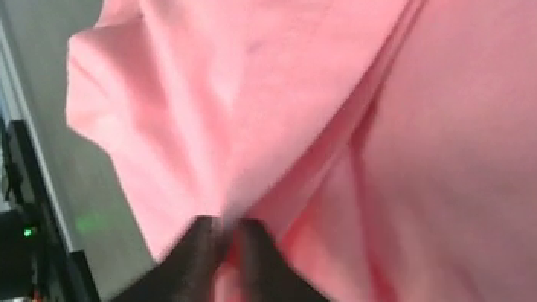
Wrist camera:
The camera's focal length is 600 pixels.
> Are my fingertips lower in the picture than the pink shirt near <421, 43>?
Yes.
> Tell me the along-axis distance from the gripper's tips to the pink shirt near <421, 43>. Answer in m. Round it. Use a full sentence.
The approach-axis offset between the TCP and the pink shirt near <421, 43> is 0.03m.
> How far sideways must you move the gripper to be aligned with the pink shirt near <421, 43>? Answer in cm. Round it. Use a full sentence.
The left/right gap between the gripper fingers and the pink shirt near <421, 43> measures 5cm right.
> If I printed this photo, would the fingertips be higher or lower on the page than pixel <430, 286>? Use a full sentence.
The fingertips are higher in the photo.
